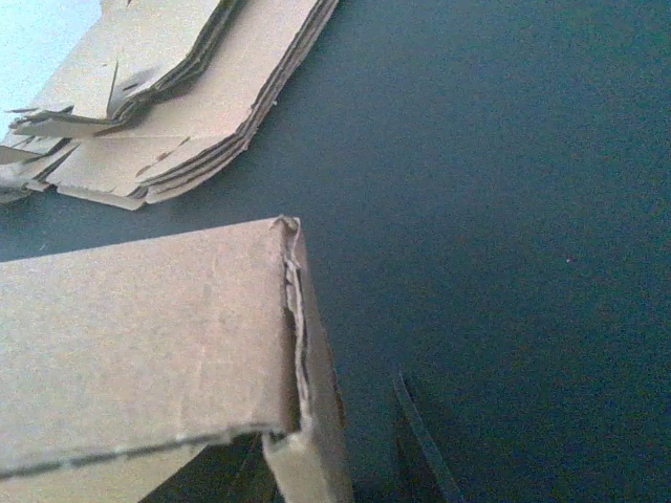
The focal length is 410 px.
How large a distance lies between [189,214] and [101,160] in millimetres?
140

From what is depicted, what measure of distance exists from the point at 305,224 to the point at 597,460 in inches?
5.37

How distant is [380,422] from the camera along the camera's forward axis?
12.9cm

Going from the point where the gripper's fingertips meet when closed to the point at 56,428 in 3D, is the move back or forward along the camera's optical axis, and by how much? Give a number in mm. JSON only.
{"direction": "back", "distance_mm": 32}

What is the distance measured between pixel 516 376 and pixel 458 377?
0.02m

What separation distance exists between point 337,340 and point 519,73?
0.446 ft

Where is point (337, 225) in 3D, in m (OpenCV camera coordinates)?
(0.003, -0.012, 0.181)

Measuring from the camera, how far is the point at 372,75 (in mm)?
225

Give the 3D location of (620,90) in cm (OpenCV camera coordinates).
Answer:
(10.4, -5.8, 14.6)

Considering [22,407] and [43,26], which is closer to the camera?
[22,407]

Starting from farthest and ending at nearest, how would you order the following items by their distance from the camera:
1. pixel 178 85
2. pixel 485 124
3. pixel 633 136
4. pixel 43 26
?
1. pixel 43 26
2. pixel 178 85
3. pixel 485 124
4. pixel 633 136

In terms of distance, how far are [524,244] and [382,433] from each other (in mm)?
76

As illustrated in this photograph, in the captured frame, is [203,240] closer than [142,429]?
No

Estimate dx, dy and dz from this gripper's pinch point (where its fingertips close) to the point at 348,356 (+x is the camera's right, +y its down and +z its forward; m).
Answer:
(0.003, 0.004, 0.051)

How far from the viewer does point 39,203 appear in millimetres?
389

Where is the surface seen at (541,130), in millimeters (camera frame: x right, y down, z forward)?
(80, -46, 154)

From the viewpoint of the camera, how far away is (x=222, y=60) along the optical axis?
12.33 inches

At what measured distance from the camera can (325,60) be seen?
0.26 m

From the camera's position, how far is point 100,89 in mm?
324

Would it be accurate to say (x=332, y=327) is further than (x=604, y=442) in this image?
Yes

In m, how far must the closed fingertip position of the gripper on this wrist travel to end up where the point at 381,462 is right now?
0.04

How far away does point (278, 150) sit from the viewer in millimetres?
234

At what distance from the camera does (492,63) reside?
0.18 metres

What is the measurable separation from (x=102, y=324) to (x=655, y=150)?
6.42 inches

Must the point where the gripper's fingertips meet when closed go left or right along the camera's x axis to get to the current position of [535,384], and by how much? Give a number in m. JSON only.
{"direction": "right", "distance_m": 0.054}

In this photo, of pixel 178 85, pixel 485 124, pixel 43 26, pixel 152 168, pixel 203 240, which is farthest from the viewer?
pixel 43 26

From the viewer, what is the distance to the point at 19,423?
0.06m
